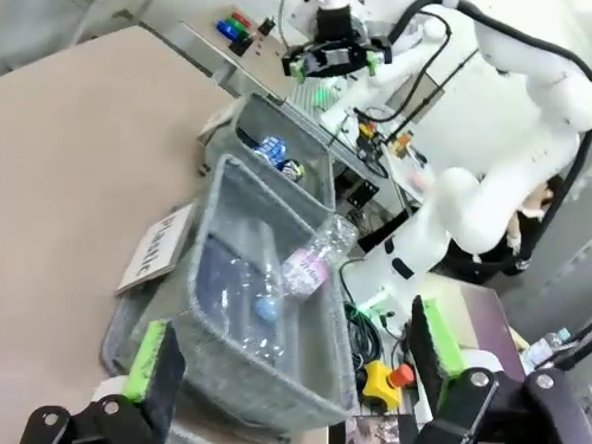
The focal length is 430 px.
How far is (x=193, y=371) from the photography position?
0.319 meters

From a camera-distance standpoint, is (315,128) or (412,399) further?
(315,128)

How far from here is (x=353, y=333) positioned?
2.878 ft

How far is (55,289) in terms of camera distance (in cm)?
35.3

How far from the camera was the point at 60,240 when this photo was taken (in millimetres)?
392

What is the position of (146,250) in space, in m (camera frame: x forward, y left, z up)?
(0.444, 0.161, -0.032)

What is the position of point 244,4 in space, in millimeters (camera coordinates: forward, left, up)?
(2844, 362, 1591)

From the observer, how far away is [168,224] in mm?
463

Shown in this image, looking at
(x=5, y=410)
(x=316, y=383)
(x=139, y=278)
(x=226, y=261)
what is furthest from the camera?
(x=226, y=261)

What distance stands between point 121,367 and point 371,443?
45.3 cm

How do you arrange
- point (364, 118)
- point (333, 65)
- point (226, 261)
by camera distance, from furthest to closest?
1. point (364, 118)
2. point (333, 65)
3. point (226, 261)

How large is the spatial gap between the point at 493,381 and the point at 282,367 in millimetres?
421

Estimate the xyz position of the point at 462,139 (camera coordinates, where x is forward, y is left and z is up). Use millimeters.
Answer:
(3340, -1386, 675)

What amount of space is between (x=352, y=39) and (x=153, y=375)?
2.046ft

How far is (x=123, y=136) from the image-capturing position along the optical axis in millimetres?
582

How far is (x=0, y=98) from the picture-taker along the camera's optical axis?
43.8 centimetres

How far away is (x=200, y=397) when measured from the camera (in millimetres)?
336

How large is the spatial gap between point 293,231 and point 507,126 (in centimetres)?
328.3

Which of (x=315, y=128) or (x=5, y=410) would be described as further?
(x=315, y=128)

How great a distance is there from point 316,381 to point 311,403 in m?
0.118

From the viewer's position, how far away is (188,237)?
406 mm

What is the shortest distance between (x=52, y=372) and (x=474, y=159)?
11.894 ft

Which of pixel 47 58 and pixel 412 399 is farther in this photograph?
pixel 412 399
